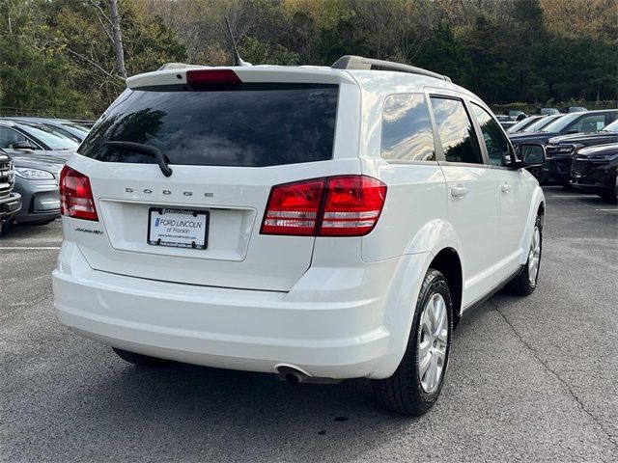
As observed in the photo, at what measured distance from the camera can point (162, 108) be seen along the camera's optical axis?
321cm

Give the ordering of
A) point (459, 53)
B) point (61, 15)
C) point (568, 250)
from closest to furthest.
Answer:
point (568, 250), point (61, 15), point (459, 53)

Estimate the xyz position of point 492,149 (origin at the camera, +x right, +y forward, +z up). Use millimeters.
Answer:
(1378, 4664, 611)

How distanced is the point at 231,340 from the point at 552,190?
43.3ft

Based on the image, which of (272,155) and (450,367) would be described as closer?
(272,155)

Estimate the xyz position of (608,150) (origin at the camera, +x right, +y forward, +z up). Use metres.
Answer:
(5.47, 11.36, 1.47)

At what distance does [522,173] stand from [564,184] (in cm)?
1009

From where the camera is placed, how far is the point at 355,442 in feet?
10.00

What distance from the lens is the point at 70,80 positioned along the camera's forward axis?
30.5 meters

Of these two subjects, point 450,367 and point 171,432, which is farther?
point 450,367

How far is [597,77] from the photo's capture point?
61.7m

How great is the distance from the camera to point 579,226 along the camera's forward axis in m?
9.44

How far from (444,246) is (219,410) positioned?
1.51 m

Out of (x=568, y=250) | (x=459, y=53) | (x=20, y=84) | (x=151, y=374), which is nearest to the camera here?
(x=151, y=374)

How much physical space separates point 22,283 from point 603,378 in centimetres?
519

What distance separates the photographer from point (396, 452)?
9.68 feet

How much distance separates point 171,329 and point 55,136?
31.5 ft

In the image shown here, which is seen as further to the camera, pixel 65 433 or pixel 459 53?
pixel 459 53

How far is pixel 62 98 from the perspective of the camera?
28.4 meters

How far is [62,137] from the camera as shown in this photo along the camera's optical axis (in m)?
11.4

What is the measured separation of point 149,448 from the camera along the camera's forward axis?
3000mm

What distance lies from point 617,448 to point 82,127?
12.7 meters

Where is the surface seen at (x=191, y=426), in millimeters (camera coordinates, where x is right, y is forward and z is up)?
(-606, 3215, -1010)
